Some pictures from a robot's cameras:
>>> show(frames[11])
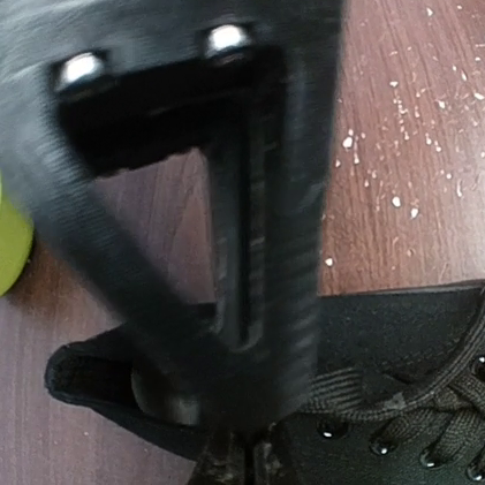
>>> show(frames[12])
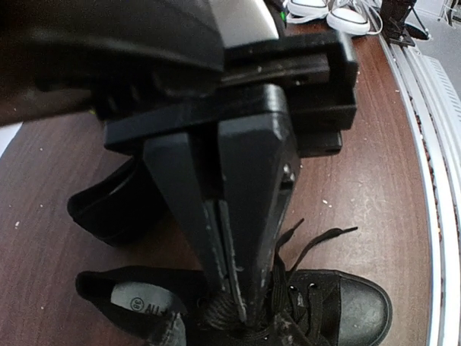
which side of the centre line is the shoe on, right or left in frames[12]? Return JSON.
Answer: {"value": "left"}
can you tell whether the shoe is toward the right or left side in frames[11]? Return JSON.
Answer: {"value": "right"}
